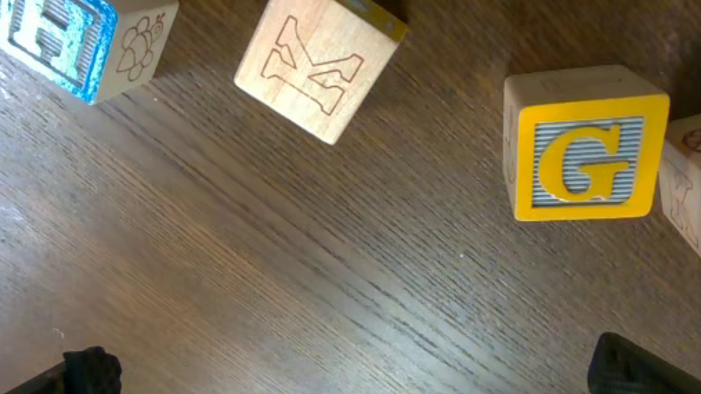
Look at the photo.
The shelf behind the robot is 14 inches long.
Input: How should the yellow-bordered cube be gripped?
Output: Close the jaws on two opposite flat sides and lift it straight up.
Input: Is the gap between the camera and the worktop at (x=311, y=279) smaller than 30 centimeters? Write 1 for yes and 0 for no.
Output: 1
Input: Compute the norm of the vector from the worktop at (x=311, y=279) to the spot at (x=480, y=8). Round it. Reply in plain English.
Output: About 11 centimeters.
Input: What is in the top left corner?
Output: It is a wooden toy block with a blue-edged face.
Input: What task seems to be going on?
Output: Picking up or arranging toy blocks
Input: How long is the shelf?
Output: 14 inches
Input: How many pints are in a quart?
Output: Two pints
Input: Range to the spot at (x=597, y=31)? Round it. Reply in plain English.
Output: Estimated at 12 centimeters.
